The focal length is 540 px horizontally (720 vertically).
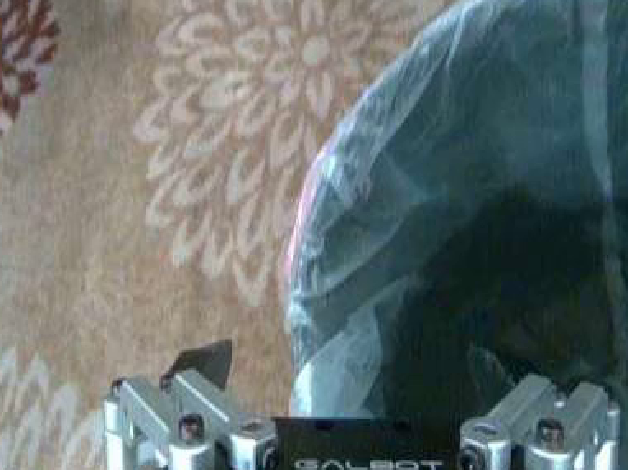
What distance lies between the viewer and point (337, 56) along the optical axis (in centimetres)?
55.3

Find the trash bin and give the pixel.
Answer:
(581, 209)

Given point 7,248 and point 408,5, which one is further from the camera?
point 7,248

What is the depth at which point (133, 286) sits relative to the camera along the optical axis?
547 mm

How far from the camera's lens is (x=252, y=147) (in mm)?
553

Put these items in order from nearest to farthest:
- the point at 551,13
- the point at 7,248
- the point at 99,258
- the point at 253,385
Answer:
1. the point at 551,13
2. the point at 253,385
3. the point at 99,258
4. the point at 7,248

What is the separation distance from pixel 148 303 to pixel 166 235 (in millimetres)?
55

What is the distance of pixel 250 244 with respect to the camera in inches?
20.38

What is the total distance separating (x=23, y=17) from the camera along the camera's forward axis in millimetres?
768

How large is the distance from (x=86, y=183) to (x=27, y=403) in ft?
0.61

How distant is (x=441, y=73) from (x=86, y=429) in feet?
1.43

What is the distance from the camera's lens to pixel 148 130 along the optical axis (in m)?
0.61

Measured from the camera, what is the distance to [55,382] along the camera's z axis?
0.54 metres

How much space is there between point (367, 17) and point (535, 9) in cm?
36.1

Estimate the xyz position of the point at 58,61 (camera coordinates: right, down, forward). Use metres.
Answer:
(-0.342, -0.175, 0.707)

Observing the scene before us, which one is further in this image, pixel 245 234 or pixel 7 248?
pixel 7 248

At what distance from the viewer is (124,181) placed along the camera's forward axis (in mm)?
599

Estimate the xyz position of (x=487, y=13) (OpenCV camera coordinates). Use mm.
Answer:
(71, -69, 214)
